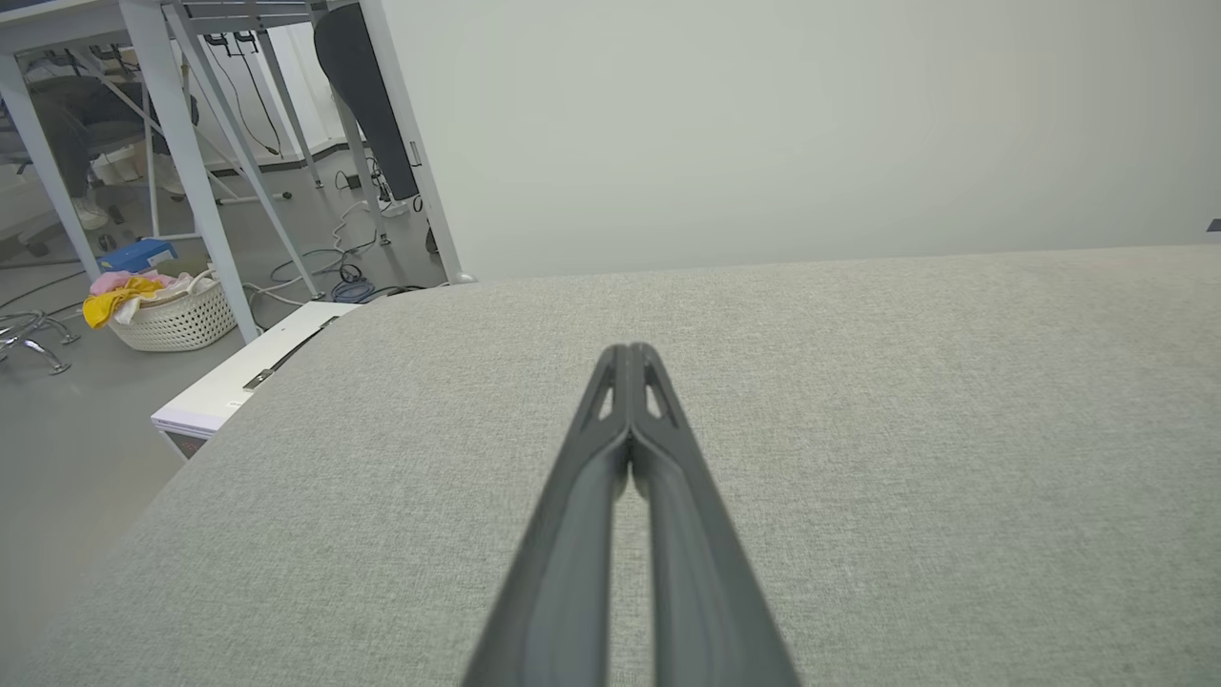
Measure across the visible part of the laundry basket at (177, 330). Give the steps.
Physical span ≈ 13.0 cm
Edge pixels: (163, 303), (187, 349)
Span in pixels = sqrt((187 - 163)^2 + (349 - 303)^2) = 52 px
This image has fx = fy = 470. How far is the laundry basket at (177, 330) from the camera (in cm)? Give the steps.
Distance from the camera = focal length * physical span / span in pixels = 470 * 13.0 / 52 = 117.5 cm
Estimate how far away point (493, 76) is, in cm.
59.7
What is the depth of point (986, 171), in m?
0.610
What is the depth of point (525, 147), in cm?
65.0
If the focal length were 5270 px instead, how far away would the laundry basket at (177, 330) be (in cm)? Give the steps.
Distance from the camera = focal length * physical span / span in pixels = 5270 * 13.0 / 52 = 1317.5 cm
